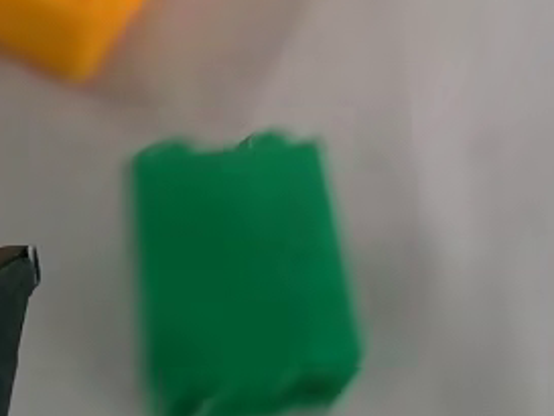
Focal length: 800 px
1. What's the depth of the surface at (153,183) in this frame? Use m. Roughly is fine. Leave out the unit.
0.13
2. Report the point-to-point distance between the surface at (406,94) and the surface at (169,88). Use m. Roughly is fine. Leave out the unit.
0.05
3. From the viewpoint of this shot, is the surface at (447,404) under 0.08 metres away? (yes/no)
no
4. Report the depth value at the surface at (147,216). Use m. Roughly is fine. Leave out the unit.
0.13
